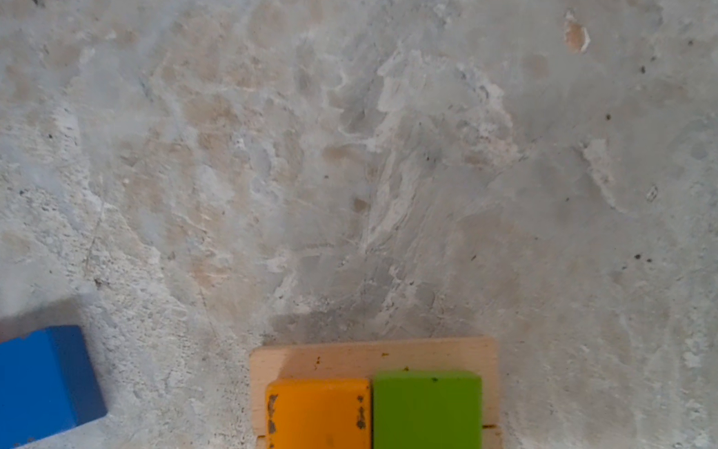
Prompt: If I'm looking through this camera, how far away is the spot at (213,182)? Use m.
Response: 0.161 m

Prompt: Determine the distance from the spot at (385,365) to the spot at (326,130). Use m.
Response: 0.075 m

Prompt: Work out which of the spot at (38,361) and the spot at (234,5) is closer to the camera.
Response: The spot at (38,361)

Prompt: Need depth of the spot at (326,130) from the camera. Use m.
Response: 0.162 m

